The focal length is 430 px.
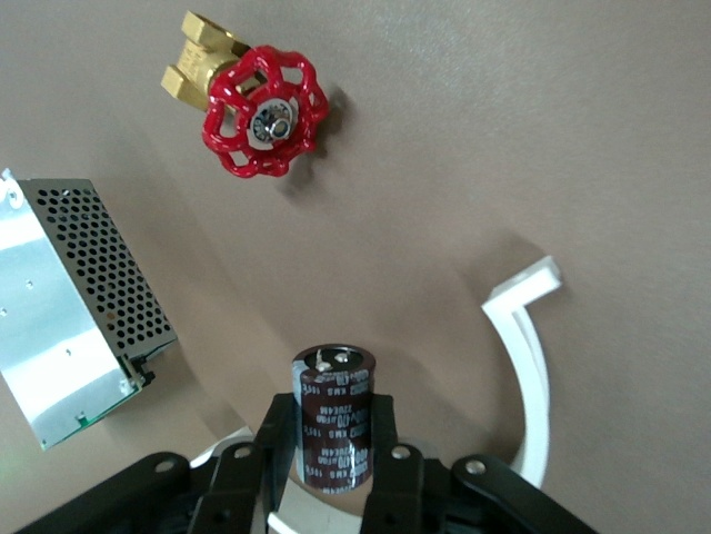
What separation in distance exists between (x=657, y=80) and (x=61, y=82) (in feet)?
0.937

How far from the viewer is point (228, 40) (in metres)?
0.176

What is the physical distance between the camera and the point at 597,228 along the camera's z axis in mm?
153

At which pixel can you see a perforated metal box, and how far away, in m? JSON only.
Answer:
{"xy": [67, 306], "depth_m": 0.216}

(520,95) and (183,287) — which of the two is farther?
(183,287)

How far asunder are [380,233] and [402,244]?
0.43 inches

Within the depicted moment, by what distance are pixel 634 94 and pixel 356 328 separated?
0.138 meters

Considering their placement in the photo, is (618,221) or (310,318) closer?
(618,221)

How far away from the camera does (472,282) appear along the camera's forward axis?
0.570 feet

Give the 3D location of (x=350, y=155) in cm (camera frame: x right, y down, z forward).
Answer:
(-0.4, -4.9, 18.3)

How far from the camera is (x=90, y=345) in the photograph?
214mm

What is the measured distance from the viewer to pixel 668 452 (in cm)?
15.8

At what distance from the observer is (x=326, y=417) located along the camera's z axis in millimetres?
147

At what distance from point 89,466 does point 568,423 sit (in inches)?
12.24

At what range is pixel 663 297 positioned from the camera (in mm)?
149

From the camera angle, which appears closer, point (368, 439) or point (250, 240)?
point (368, 439)

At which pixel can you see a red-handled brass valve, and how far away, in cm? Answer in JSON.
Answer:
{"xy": [261, 108], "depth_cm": 15.4}

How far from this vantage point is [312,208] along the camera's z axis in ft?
0.638

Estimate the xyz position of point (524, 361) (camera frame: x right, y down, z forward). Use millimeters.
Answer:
(57, 31, 147)
